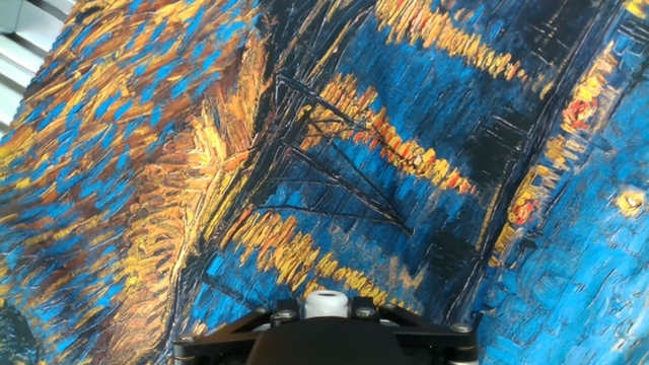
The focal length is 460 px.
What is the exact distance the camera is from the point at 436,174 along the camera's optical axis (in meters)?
0.390

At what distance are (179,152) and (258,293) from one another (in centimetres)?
16.2

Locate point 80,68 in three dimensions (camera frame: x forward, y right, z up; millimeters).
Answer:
(407, -270, 93)

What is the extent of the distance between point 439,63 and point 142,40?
0.301m

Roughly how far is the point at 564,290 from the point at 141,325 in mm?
416

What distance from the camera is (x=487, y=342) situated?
0.387m

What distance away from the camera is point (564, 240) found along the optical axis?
0.387 m

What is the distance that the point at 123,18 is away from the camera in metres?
0.408

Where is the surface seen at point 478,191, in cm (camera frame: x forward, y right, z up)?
(38.9, 13.2, -2.9)

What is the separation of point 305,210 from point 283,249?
4.6cm

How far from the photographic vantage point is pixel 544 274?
38.6 cm

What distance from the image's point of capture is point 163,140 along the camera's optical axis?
15.76 inches

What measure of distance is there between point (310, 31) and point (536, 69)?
0.223 m

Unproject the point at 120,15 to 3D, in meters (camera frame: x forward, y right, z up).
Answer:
(0.408, -0.228, 0.146)

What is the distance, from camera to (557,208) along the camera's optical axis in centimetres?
38.8

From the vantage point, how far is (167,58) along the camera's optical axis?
1.324 ft

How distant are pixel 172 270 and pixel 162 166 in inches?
4.12

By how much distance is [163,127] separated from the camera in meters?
0.401
